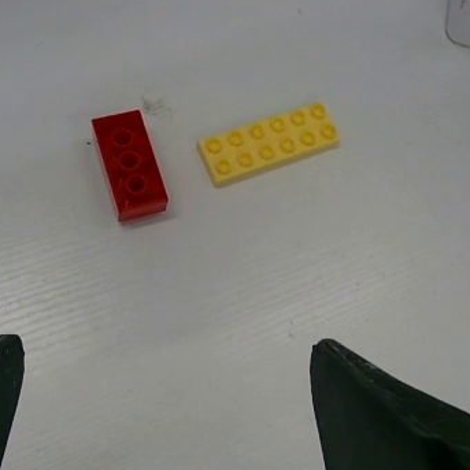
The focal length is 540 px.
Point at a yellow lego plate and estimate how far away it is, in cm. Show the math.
Position in the image: (235, 155)
Opposite edges: (261, 120), (276, 166)
Apparent span = sqrt((276 - 261)^2 + (166 - 120)^2) = 48 px
Real span ≈ 3.3 cm
Depth = focal length * real span / apparent span = 540 * 3.3 / 48 = 37.1 cm
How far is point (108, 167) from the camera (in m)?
0.331
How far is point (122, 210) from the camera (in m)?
0.321
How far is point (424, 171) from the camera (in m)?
0.378
